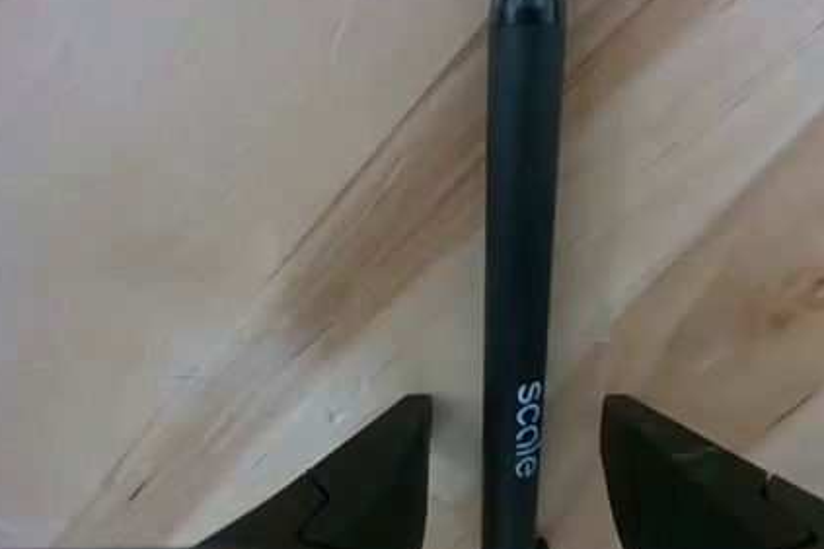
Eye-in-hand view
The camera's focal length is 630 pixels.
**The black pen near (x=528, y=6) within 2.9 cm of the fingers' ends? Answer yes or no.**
No.

